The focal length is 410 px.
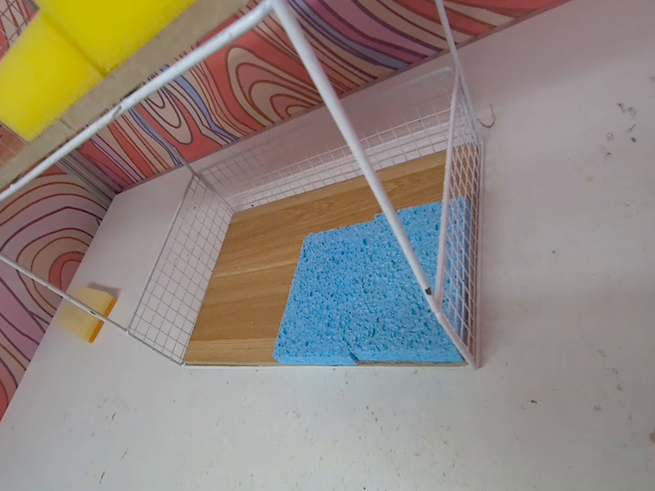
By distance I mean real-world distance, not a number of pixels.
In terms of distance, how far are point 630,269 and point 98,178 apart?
885 millimetres

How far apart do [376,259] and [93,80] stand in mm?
236

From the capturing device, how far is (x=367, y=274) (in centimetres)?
33.8

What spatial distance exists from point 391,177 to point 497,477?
25.5 cm

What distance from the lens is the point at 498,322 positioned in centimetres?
29.5

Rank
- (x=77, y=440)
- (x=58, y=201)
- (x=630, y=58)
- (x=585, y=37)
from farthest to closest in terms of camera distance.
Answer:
(x=58, y=201), (x=77, y=440), (x=585, y=37), (x=630, y=58)

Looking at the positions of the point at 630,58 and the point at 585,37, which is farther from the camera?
the point at 585,37

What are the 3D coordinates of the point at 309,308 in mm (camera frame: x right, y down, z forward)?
(-18, 52, 352)

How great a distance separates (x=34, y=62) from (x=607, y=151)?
359 millimetres

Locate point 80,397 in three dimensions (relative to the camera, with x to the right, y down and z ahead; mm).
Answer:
(-329, 189, 503)

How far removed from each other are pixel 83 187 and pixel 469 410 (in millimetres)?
852

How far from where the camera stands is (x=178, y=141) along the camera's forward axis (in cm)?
73.3

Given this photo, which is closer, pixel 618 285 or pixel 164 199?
pixel 618 285

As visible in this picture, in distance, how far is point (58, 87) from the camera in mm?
161

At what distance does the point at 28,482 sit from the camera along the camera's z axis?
18.23 inches

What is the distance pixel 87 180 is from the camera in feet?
2.71

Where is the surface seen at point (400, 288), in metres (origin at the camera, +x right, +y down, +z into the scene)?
(0.052, 0.032, 0.314)

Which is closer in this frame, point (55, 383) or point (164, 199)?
point (55, 383)

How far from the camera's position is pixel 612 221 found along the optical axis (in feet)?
0.98

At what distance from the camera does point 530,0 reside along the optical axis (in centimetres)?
47.7

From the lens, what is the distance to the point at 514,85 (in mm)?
416

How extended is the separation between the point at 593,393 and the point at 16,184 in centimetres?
34.6

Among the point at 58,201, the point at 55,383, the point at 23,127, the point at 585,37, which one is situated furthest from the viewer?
the point at 58,201
